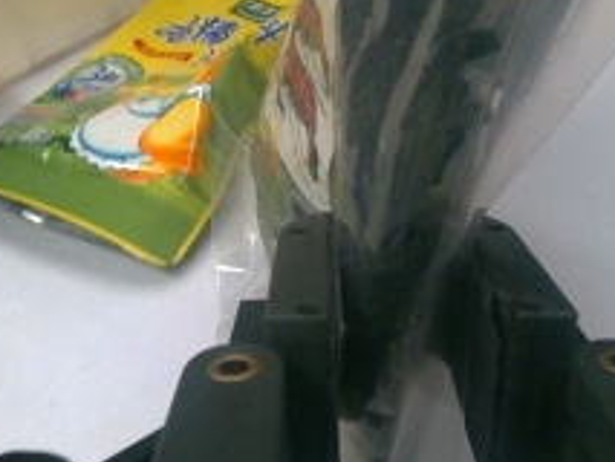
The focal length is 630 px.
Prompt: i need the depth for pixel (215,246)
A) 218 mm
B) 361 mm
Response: A

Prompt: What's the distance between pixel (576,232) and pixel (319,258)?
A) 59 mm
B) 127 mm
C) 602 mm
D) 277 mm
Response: B

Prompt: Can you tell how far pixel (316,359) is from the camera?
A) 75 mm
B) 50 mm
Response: A

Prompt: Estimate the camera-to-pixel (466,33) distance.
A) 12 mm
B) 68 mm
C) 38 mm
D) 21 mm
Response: B

